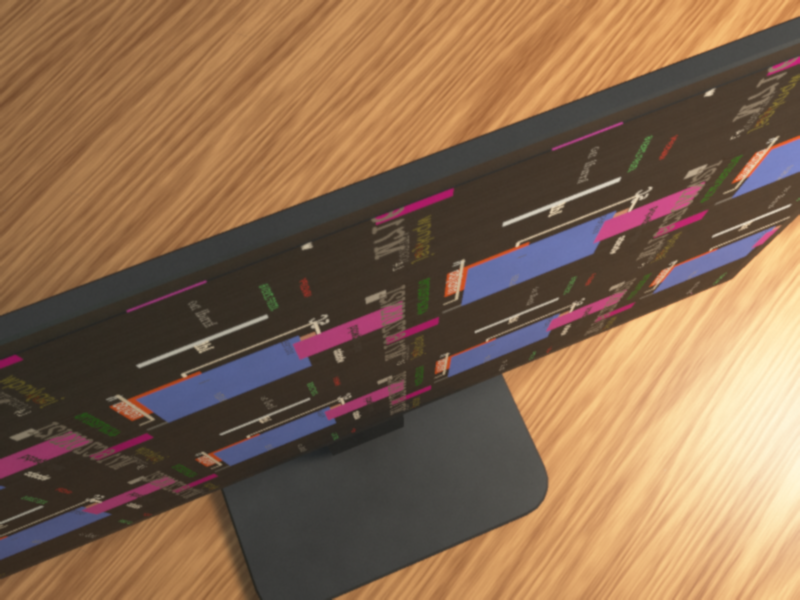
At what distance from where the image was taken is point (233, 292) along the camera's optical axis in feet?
0.820

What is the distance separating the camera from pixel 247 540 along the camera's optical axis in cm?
60.2

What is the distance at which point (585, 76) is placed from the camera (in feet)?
2.394

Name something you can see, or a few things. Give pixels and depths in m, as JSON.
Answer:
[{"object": "monitor", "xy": [389, 330], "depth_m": 0.349}]

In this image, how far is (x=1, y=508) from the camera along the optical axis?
36.1 centimetres

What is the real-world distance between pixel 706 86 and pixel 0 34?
0.681 metres

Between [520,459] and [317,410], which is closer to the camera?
[317,410]

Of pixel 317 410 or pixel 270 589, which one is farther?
pixel 270 589

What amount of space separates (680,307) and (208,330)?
48.1 cm

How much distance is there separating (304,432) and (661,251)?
0.205 meters

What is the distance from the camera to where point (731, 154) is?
0.317 m

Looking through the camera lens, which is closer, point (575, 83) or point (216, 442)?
point (216, 442)

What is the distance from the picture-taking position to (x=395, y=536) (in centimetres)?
60.2

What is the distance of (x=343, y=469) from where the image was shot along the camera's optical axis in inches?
24.30

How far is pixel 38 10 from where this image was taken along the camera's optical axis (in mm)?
756

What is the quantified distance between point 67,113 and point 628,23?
483 millimetres

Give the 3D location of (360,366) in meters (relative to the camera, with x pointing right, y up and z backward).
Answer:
(-0.017, -0.029, -0.382)

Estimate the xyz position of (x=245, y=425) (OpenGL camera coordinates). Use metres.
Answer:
(-0.071, -0.058, -0.397)
